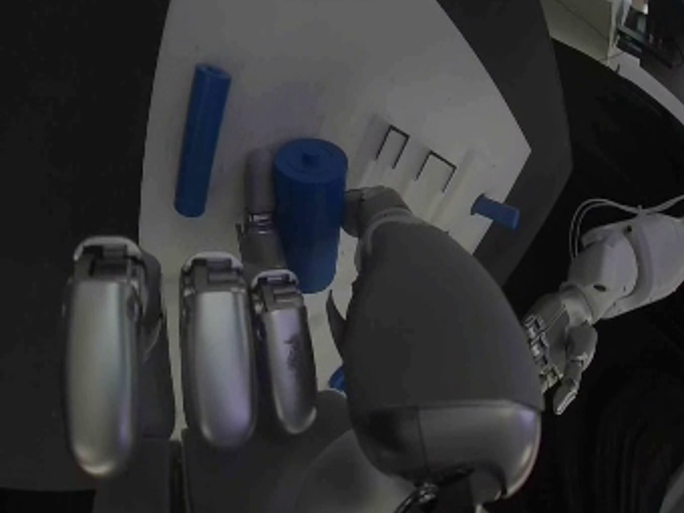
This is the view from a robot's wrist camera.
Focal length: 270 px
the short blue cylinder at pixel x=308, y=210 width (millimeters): 31
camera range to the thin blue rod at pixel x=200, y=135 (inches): 3.8
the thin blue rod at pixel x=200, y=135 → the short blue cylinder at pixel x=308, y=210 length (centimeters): 5.0
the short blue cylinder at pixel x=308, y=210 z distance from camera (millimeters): 114
